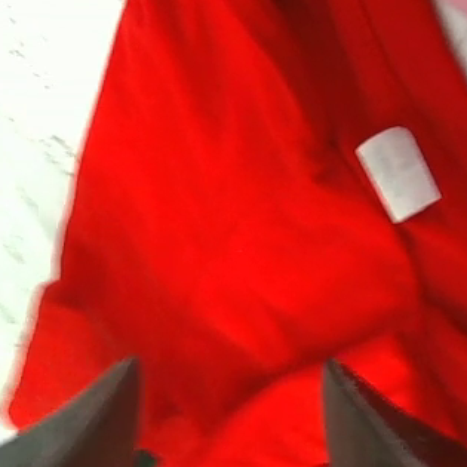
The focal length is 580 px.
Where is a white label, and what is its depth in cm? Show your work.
Position in the image: (399, 174)
Endpoints: (378, 133), (419, 210)
Apparent size = sqrt((419 - 378)**2 + (210 - 133)**2) = 87 px
True size ~ 2.5 cm
Depth = focal length * true size / apparent size = 580 * 2.5 / 87 = 16.7 cm
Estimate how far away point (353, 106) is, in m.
0.17
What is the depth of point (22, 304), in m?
0.47
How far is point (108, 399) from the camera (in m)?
0.12
